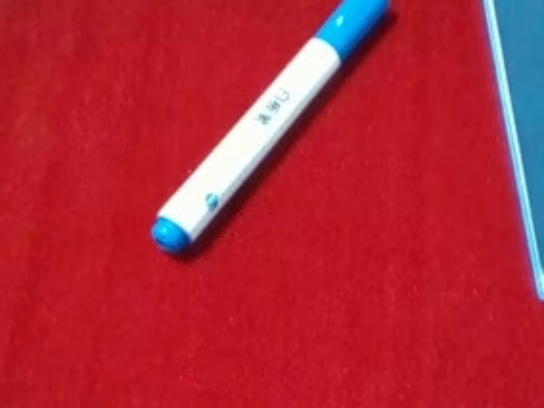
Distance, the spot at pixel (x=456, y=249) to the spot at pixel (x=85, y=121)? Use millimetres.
153 millimeters
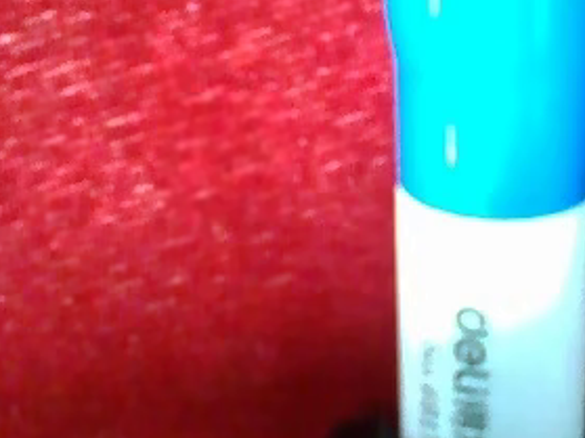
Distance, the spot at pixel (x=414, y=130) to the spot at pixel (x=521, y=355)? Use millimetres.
19 millimeters
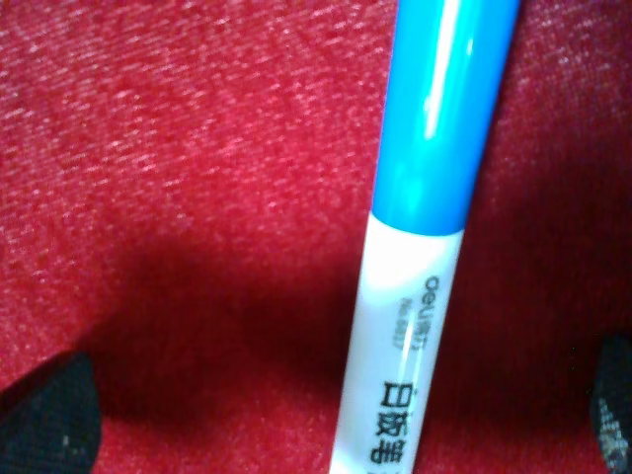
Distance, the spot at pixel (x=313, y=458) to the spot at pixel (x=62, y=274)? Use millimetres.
64 millimeters
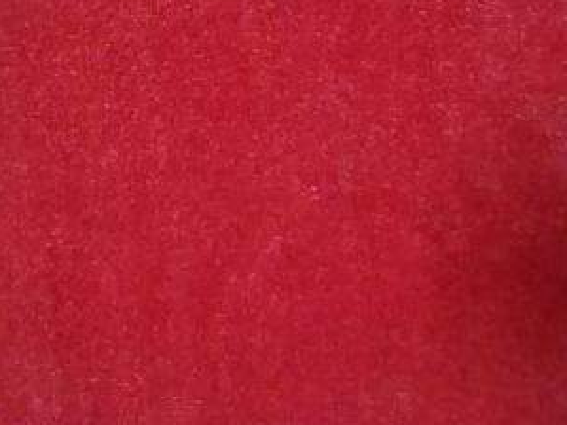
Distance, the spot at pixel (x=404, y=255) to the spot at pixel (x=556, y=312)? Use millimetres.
47 millimeters
